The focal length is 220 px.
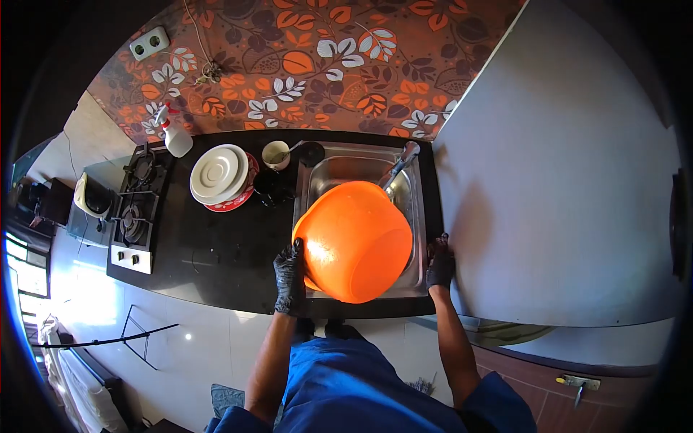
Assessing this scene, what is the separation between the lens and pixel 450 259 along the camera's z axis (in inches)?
24.33

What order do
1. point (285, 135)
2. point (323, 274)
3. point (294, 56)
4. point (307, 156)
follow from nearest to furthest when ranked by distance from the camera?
point (323, 274)
point (294, 56)
point (307, 156)
point (285, 135)

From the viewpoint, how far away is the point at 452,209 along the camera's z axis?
631 millimetres

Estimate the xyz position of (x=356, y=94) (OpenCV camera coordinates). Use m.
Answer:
(0.023, -0.381, 0.570)

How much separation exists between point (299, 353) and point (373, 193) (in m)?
0.459

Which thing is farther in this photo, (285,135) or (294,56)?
(285,135)

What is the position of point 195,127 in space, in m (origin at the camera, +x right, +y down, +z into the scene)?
(-0.587, -0.371, 0.644)

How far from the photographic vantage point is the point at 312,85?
21.35 inches

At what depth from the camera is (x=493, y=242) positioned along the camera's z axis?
436 mm

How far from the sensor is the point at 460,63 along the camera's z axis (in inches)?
16.36

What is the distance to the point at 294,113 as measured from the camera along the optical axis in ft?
2.149

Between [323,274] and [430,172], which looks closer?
[323,274]

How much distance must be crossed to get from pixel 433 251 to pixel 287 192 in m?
0.461

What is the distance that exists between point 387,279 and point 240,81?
64.6 cm

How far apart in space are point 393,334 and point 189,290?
4.151 feet

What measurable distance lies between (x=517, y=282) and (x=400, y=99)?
584 millimetres

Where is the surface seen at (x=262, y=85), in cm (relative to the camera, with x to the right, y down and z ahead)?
(-24.7, -40.2, 51.7)

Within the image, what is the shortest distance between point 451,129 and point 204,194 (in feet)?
2.539

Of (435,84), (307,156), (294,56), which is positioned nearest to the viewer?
(294,56)

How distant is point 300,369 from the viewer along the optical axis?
421 mm

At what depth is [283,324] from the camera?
14.20 inches

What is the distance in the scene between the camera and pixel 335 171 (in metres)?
1.530

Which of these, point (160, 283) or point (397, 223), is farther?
point (160, 283)
